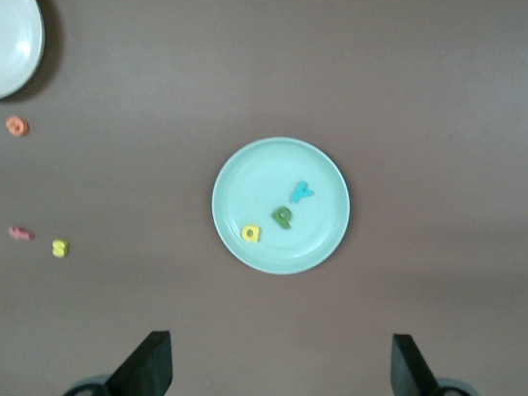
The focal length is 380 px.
fingertip move to the blue plate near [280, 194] (L/R, U/D, F/B) = Left by 2.9 centimeters, up by 3.0 centimeters, forward by 40.0 centimeters.
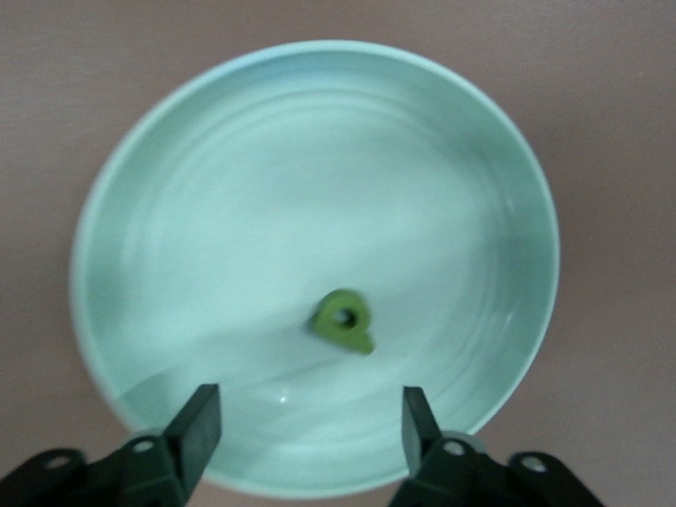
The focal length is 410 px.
fingertip move to the green plate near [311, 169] (L/R, U/D, F/B) = Left by 0.1 centimeters, up by 9.4 centimeters, forward by 1.9 centimeters.
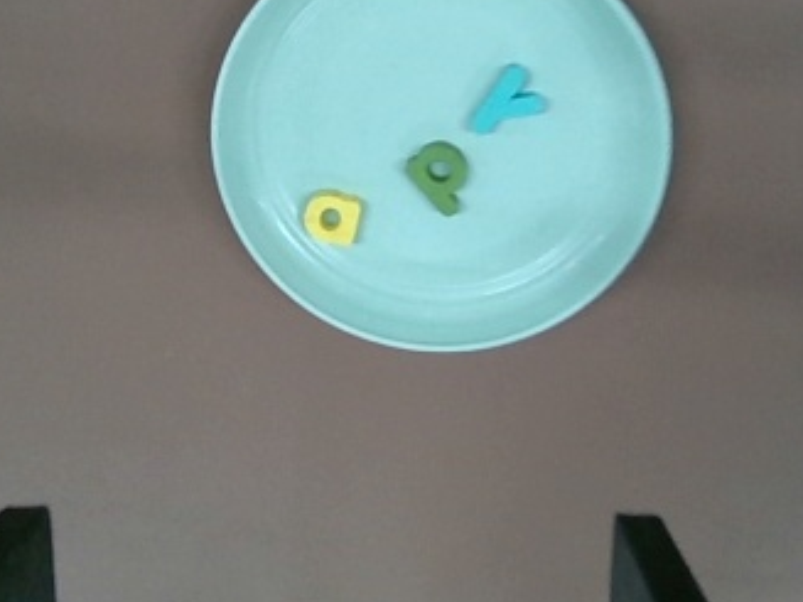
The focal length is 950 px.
fingertip move to the blue plate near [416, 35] (L/R, U/D, F/B) = Right by 1.9 centimeters, up by 9.6 centimeters, forward by 26.4 centimeters.
